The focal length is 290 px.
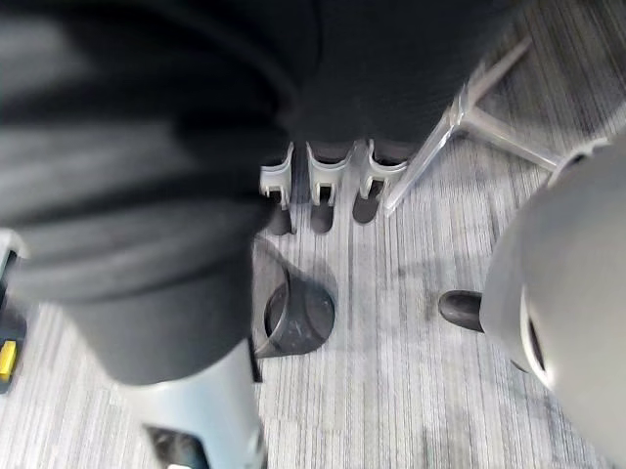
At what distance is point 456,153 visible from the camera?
646mm

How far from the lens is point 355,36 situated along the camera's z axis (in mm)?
56

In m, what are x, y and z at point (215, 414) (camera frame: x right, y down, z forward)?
(-0.019, 0.037, 0.065)

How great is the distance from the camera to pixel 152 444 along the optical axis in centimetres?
6.4

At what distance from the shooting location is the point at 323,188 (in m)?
0.140

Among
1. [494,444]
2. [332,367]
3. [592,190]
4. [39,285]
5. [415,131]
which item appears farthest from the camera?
[332,367]

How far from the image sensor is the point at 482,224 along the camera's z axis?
0.587 metres

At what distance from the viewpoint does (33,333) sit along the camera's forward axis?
44.13 inches

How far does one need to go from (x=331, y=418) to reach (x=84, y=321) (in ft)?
2.214

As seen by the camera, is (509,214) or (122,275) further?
(509,214)

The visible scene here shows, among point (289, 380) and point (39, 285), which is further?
point (289, 380)

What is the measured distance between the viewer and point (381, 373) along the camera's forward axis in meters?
0.599

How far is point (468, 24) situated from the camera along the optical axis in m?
0.062

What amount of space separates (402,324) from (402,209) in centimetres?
25.5

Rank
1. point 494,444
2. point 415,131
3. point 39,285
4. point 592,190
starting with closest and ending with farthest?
point 39,285
point 415,131
point 592,190
point 494,444

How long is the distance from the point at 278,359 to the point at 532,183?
0.658 metres

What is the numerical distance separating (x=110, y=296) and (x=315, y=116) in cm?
5.7

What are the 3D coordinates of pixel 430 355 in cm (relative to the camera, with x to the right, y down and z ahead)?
(24.3, 21.1, 56.8)

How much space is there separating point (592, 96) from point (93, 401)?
146.4 cm

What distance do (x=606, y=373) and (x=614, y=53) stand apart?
80.5cm

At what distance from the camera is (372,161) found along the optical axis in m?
0.122

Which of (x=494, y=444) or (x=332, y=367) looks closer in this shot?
(x=494, y=444)

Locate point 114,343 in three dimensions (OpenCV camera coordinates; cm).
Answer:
(-3.4, 1.8, 5.4)
